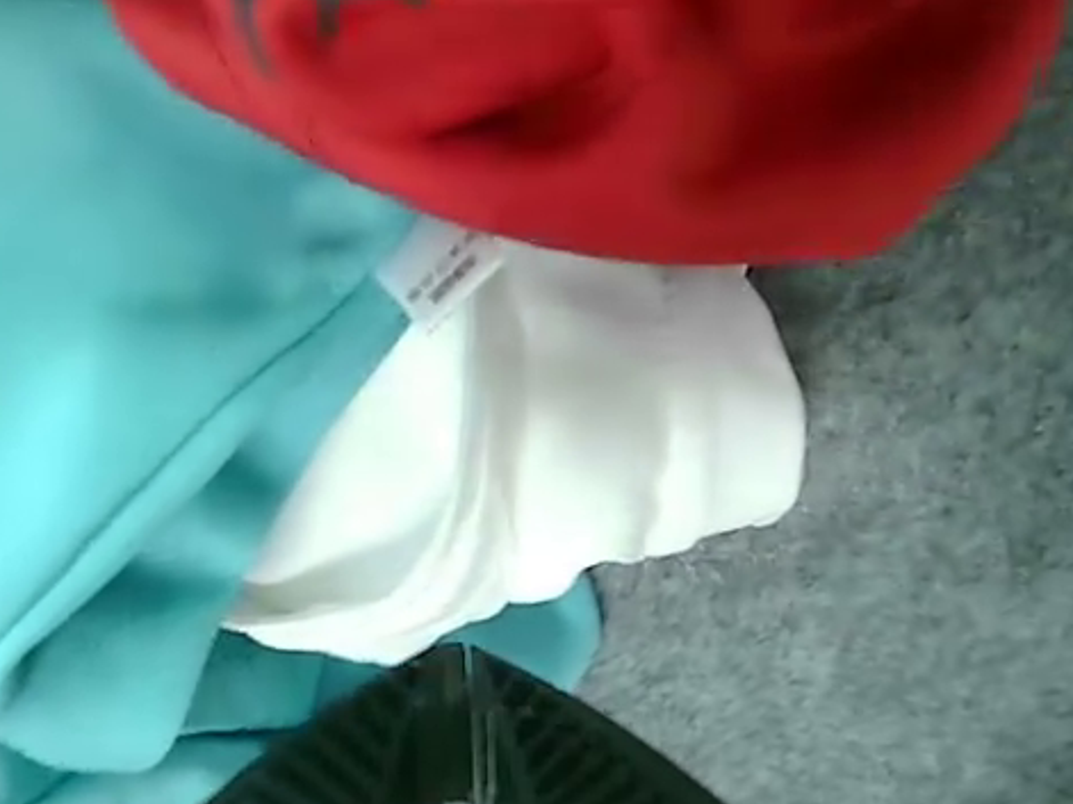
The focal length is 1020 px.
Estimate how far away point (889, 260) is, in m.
0.19
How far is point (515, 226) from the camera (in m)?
0.12
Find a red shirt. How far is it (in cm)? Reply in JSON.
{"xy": [623, 87], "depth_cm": 11.0}
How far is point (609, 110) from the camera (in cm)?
11.1
